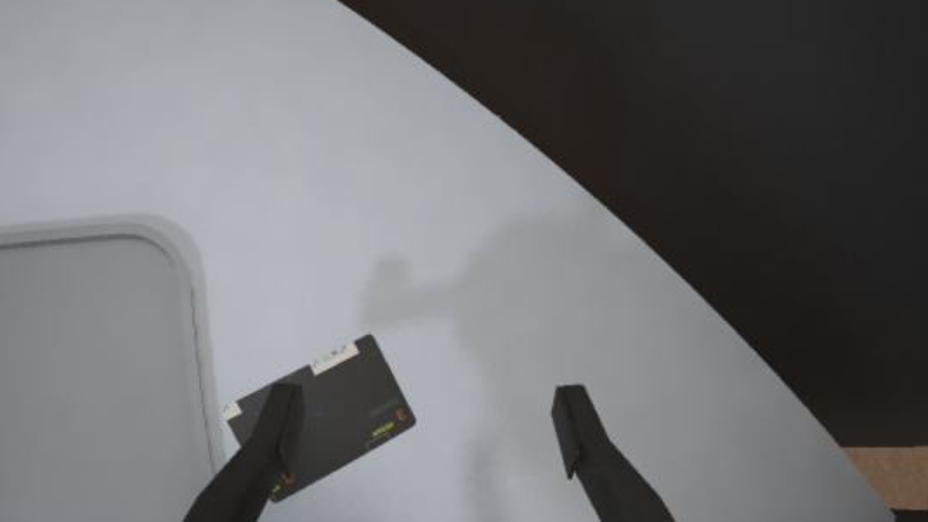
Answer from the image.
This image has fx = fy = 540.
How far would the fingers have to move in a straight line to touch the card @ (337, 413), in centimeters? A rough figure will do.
approximately 11 cm
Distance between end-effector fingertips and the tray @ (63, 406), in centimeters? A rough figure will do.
approximately 18 cm
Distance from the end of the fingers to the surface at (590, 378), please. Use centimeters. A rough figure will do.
approximately 19 cm
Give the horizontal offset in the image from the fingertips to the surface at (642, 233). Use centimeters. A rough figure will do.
23 cm to the right
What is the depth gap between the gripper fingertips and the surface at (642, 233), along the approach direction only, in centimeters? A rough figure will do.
approximately 36 cm
